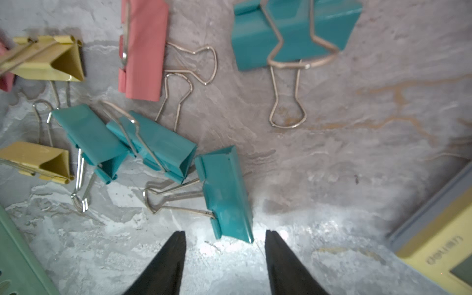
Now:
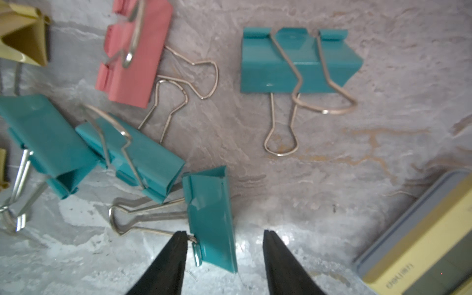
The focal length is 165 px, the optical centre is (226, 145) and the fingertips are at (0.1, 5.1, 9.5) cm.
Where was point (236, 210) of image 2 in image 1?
[250, 187]
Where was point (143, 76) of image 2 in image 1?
[151, 73]
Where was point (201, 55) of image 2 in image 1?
[199, 43]
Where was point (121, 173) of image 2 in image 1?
[147, 160]
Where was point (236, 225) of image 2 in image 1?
[252, 201]
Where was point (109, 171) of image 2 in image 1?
[138, 160]
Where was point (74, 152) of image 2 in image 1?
[108, 145]
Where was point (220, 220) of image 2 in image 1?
[233, 196]
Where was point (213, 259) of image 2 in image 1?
[232, 233]
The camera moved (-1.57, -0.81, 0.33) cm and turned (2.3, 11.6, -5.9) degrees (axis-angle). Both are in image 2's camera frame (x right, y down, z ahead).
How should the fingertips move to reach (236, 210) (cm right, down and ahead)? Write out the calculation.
In image 1: (250, 187)
Lens distortion: small
With the camera's turn undone = (250, 187) rotated by (-2.3, -11.6, 5.9) degrees = (212, 194)
Disparity in x = 212 - 236 = -24 px
Pixels from centre = 212 - 226 = -14 px
Depth = (focal length * move right - pixels from centre * move ahead) / disparity = (165 * (-1.57) - (-14) * 0.33) / (-24) = (-259.05 - (-4.62)) / (-24) = -254.43 / (-24) = 10.6 cm
Right of the camera: about 0.6 cm
Down from the camera: about 3.9 cm
Offset = (right, down, depth) - fingertips = (0.6, 3.9, 10.6) - (0.1, 5.1, 9.5) = (0.5, -1.2, 1.1) cm
If I closed now, would that point be between the fingertips? maybe
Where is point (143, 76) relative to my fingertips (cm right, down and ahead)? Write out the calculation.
In image 1: (151, 73)
Lens distortion: small
With the camera's turn undone = (151, 73) rotated by (-2.3, -11.6, 5.9) degrees = (117, 63)
Disparity in x = 117 - 143 = -26 px
Pixels from centre = 117 - 226 = -109 px
Depth = (focal length * move right - pixels from centre * move ahead) / disparity = (165 * (-1.57) - (-109) * 0.33) / (-26) = (-259.05 - (-35.97)) / (-26) = -223.08 / (-26) = 8.6 cm
Right of the camera: about -4.3 cm
Down from the camera: about -3.3 cm
Offset = (right, down, depth) - fingertips = (-4.3, -3.3, 8.6) - (0.1, 5.1, 9.5) = (-4.4, -8.4, -0.9) cm
If I closed now, would that point be between the fingertips? no
